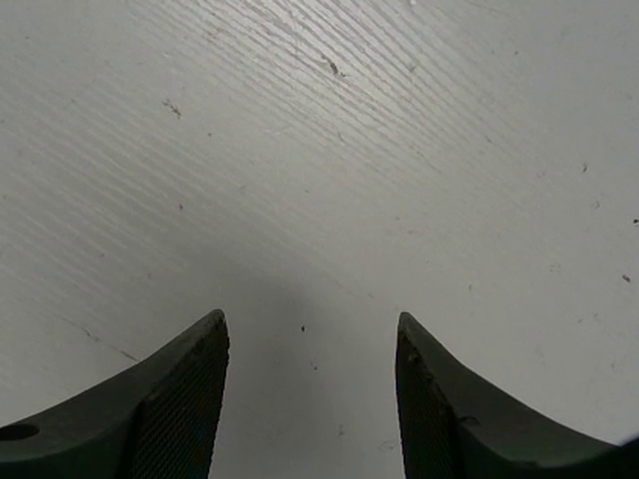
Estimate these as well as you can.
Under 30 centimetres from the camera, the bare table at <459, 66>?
Yep
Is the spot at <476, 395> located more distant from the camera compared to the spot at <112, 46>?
Nope
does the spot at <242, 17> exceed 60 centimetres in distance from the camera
Nope
